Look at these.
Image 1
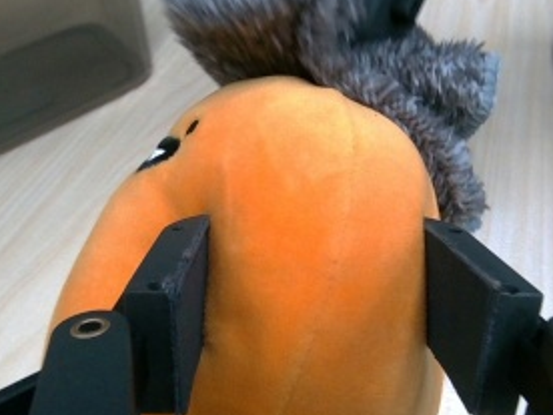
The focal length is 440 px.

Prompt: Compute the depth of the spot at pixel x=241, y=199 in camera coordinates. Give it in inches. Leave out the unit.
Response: 3.4

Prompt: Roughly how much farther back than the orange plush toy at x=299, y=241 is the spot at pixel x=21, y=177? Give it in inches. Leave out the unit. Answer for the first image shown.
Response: 7.3

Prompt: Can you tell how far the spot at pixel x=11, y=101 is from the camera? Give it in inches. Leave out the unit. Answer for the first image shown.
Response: 10.4

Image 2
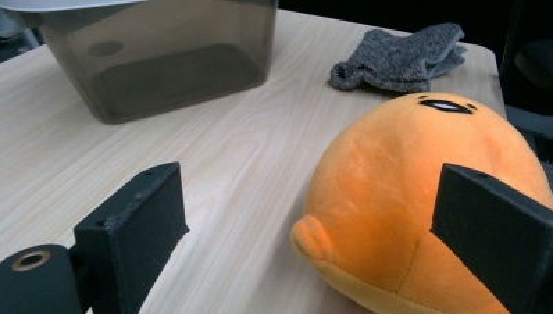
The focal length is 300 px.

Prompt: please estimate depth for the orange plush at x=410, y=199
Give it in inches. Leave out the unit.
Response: 5.1

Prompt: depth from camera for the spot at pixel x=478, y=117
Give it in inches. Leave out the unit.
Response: 6.1

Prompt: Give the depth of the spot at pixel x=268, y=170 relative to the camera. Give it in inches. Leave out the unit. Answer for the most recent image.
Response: 10.5

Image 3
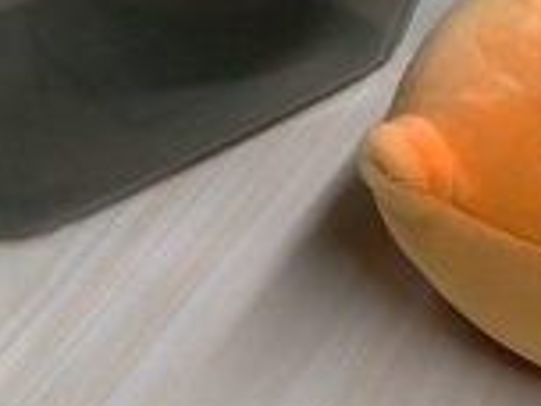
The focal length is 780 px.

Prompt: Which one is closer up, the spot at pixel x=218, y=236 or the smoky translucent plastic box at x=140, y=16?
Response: smoky translucent plastic box at x=140, y=16

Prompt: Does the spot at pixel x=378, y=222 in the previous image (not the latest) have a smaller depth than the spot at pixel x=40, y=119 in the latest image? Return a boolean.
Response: true

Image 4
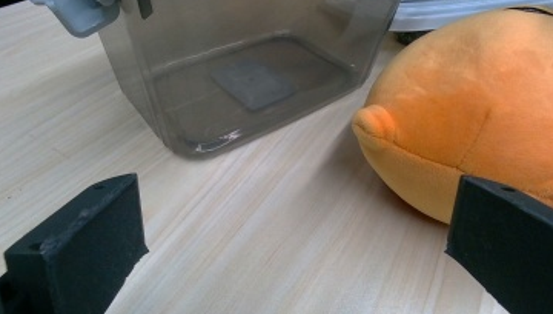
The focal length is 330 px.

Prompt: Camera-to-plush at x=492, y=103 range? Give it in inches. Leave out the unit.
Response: 5.7

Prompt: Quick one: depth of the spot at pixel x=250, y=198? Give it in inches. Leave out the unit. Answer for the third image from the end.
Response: 9.6

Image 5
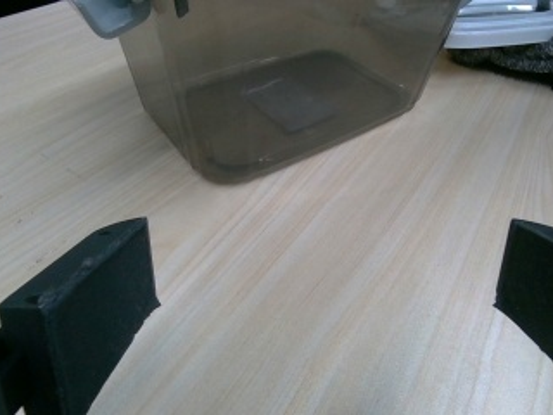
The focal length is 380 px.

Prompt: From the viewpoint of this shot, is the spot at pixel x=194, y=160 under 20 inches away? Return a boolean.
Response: true

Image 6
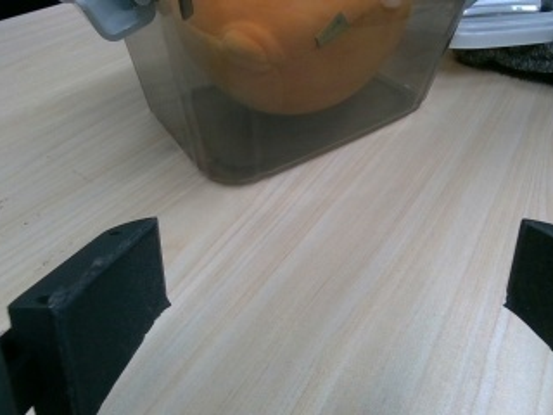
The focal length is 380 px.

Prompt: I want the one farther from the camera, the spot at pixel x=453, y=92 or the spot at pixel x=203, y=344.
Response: spot at pixel x=453, y=92

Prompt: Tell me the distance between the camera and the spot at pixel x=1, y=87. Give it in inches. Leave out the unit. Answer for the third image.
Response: 7.5

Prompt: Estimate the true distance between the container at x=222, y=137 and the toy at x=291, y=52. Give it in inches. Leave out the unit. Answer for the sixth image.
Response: 2.3

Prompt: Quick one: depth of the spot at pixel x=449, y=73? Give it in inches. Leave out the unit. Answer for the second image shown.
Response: 15.4

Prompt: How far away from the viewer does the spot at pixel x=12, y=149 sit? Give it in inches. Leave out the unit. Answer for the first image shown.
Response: 11.1

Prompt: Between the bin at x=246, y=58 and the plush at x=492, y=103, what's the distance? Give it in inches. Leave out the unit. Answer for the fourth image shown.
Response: 5.0

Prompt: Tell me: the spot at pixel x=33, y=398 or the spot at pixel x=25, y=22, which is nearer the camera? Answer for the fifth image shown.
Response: spot at pixel x=33, y=398

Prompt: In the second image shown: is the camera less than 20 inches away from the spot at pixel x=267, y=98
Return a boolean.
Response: true

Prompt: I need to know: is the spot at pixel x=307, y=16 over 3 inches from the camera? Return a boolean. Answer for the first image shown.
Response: true

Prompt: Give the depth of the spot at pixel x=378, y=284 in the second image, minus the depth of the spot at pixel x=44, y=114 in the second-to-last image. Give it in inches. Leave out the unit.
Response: -6.0

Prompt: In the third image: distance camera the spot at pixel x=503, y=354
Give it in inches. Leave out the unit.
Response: 8.7

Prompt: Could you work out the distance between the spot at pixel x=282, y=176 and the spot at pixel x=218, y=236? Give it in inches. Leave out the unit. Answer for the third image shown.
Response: 1.4

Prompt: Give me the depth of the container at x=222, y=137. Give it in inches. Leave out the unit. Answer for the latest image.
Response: 8.3

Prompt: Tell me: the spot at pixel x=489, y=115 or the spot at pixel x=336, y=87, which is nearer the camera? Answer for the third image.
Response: spot at pixel x=489, y=115

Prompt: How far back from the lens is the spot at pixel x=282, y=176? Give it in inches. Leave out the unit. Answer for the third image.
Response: 10.4

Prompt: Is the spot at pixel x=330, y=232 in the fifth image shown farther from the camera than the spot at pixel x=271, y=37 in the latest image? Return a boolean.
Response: true

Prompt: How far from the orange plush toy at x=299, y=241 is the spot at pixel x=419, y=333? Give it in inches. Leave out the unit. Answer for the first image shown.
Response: 1.1

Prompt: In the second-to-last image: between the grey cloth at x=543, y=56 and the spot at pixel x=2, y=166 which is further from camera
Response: grey cloth at x=543, y=56

